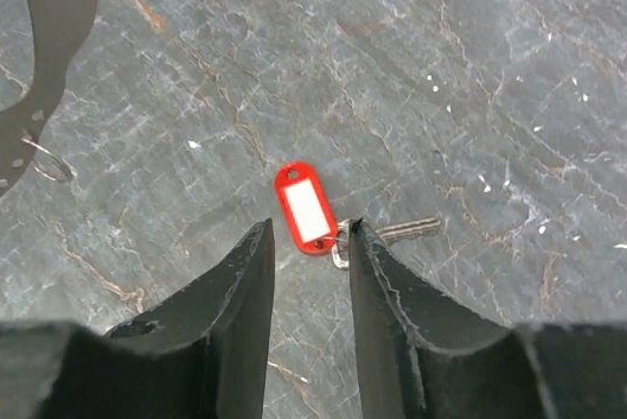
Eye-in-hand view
Would the silver key at pixel x=411, y=230 be cut away before the middle if you cropped the photo bit by bit from its right side?
yes
If the red-tagged key at pixel x=309, y=218 were turned to face away from the silver key at pixel x=411, y=230, which way would it face in the image, right or left?
left
